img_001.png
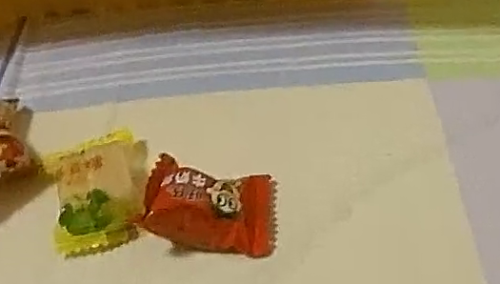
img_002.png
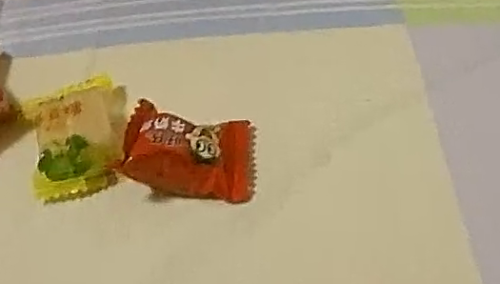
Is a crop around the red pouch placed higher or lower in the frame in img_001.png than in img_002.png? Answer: lower
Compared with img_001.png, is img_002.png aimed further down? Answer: yes
